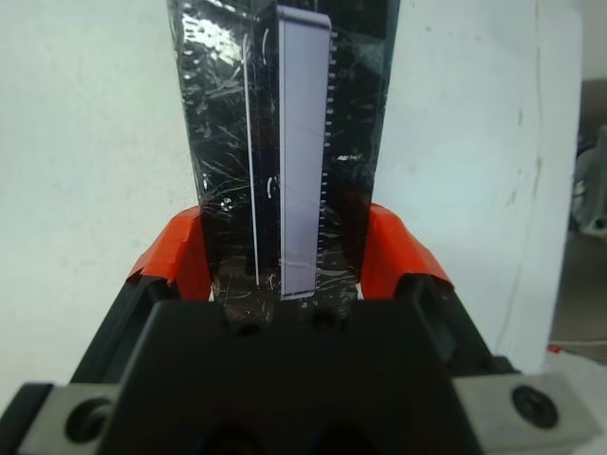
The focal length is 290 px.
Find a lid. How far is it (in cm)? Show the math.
Pixel: (285, 142)
Opposite edges: (192, 159), (377, 159)
Apparent size = 377 - 192 = 185 px
Physical size ~ 6.1 cm
Distance from the camera = focal length * physical size / apparent size = 290 * 6.1 / 185 = 9.6 cm
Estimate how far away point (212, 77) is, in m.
0.081
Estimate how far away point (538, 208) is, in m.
0.220
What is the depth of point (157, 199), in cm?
14.5
